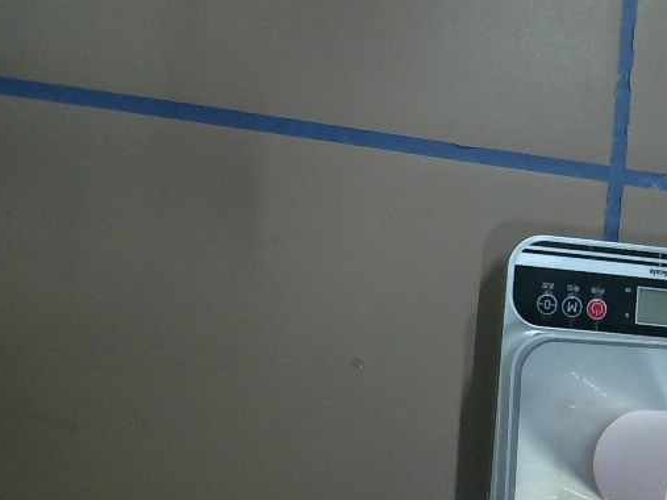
| measured depth of point column 453, row 475 (inches) | 13.7 |
| point column 428, row 366 camera range (inches) | 13.9 |
| point column 297, row 266 depth from viewpoint (inches) | 13.9 |
| point column 137, row 305 depth from viewpoint (inches) | 13.7 |
| point column 397, row 484 depth estimate (inches) | 13.7 |
